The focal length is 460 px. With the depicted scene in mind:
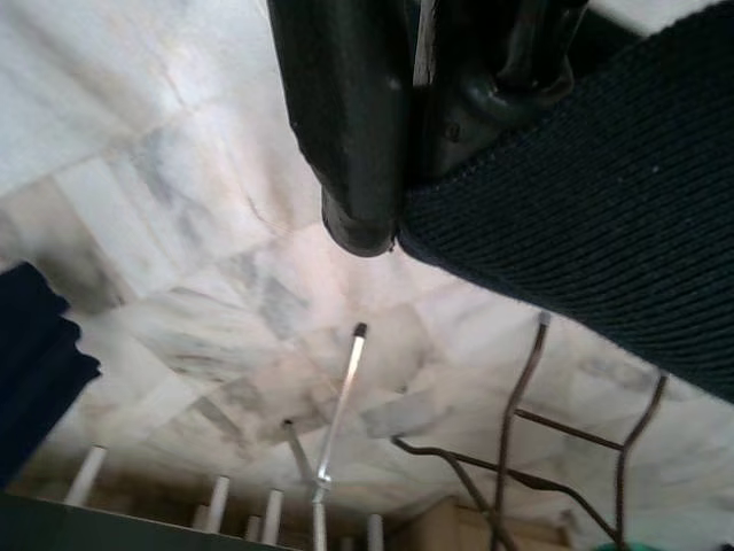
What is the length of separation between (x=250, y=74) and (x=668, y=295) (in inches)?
28.70

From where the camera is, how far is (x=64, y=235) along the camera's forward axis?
0.841 metres

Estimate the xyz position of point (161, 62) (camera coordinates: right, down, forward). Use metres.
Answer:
(-0.303, -0.330, 0.667)

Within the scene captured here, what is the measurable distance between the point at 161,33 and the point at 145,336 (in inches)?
24.58

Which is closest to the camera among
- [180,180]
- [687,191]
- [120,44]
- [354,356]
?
[687,191]

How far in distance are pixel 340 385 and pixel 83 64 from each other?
2.659 feet

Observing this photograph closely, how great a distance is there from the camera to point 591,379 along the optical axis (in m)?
1.151

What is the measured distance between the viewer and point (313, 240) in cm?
86.0

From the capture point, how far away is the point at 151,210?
81.3 cm

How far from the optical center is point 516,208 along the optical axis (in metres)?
0.061

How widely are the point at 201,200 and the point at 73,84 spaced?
246 millimetres

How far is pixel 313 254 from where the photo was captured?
34.63 inches

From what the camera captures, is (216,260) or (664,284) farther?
(216,260)

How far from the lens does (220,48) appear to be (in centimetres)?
65.9

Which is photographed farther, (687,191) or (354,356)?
(354,356)

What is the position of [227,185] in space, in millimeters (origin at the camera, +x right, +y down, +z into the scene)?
(-241, -174, 789)

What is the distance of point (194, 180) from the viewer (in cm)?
78.0
